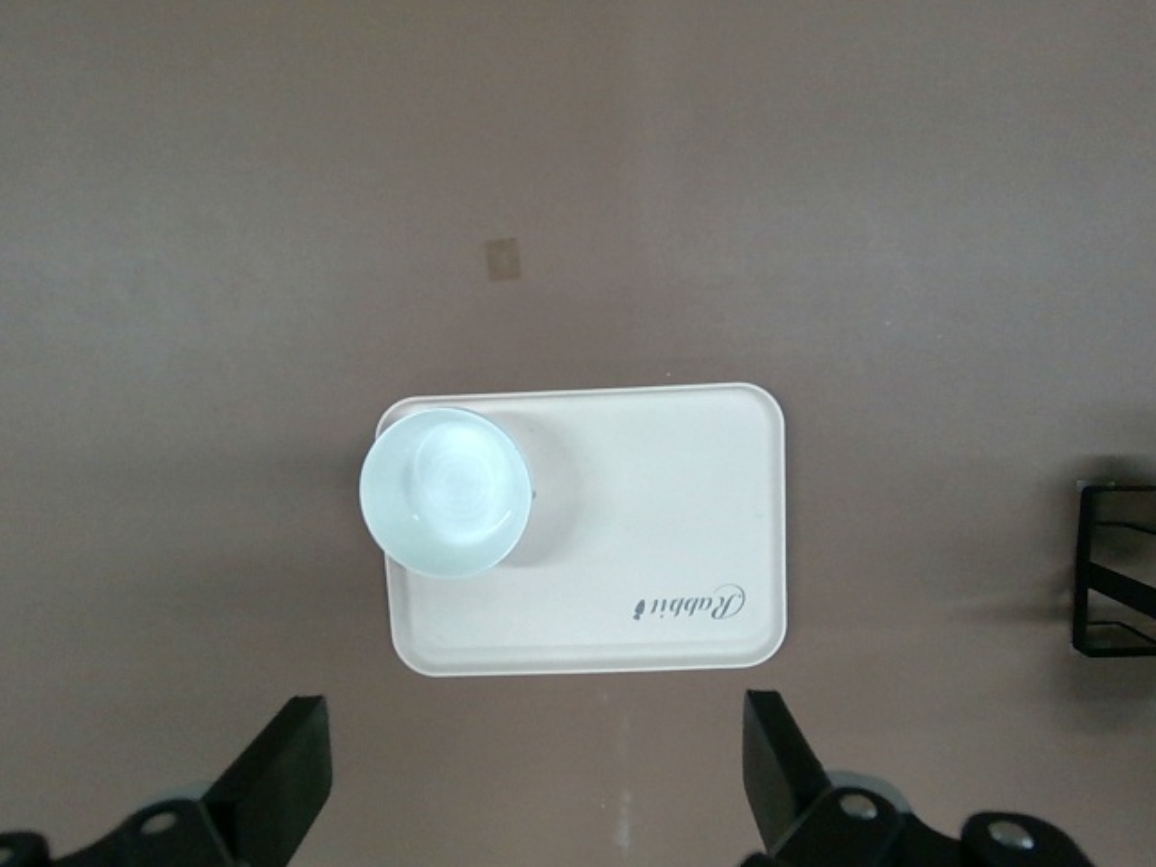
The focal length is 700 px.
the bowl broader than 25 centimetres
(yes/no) no
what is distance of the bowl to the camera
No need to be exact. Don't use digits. fifty-two centimetres
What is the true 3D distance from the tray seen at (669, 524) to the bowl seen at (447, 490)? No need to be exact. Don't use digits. seventeen centimetres
